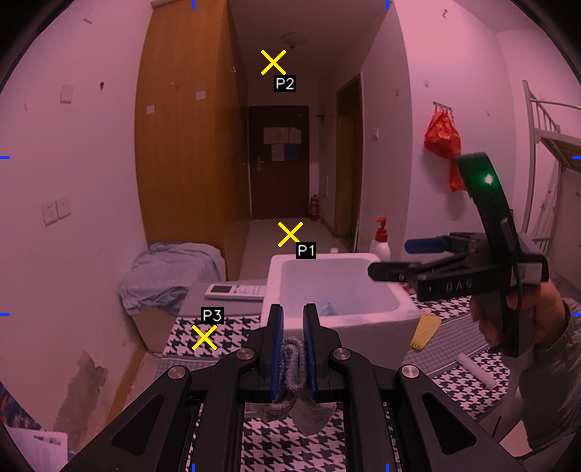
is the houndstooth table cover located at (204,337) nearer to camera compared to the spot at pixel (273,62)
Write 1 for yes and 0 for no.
1
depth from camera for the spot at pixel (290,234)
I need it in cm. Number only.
326.6
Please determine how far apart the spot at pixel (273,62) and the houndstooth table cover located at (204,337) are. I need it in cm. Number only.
346.4
